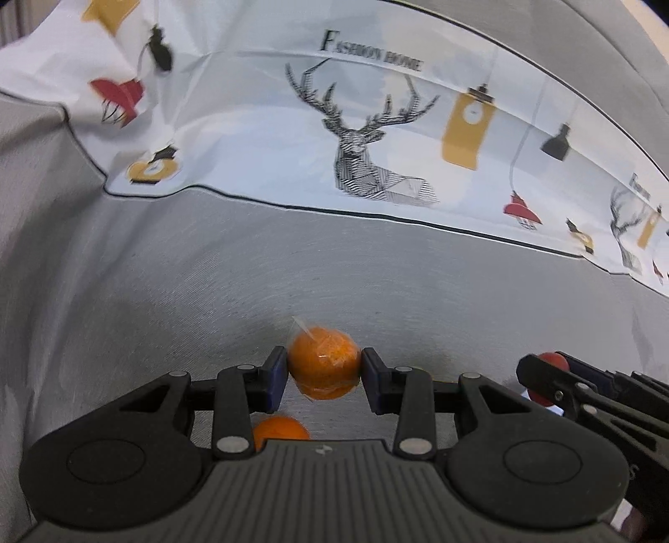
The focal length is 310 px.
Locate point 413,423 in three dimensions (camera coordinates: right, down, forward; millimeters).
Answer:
(21, 36, 69)

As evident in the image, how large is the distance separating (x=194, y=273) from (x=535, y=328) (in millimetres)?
346

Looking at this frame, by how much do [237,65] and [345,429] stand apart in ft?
1.27

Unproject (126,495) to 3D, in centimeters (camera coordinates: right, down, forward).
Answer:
(-3.7, 4.0, 3.8)

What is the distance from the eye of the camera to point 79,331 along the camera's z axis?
18.5 centimetres

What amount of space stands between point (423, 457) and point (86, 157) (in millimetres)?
305

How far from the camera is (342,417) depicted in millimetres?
210

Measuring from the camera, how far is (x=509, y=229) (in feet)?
1.16

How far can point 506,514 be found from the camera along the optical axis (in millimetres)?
36

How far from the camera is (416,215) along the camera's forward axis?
1.066ft

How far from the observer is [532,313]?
0.970ft

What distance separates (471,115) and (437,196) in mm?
141

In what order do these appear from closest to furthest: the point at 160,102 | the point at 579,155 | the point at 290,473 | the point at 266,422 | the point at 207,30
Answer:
the point at 290,473, the point at 266,422, the point at 207,30, the point at 160,102, the point at 579,155

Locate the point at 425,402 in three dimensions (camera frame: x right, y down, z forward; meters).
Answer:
(0.028, 0.034, 0.080)

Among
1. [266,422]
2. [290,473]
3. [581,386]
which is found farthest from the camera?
[266,422]

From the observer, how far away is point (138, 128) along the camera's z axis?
26.7 cm

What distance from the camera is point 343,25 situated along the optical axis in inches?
10.33

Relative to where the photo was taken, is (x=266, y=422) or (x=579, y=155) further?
(x=579, y=155)

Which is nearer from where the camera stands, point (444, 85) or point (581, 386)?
point (581, 386)

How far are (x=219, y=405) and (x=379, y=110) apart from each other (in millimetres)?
386

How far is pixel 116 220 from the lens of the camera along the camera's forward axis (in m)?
0.24

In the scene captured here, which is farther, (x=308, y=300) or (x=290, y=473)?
(x=308, y=300)

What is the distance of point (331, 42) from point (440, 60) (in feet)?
0.45
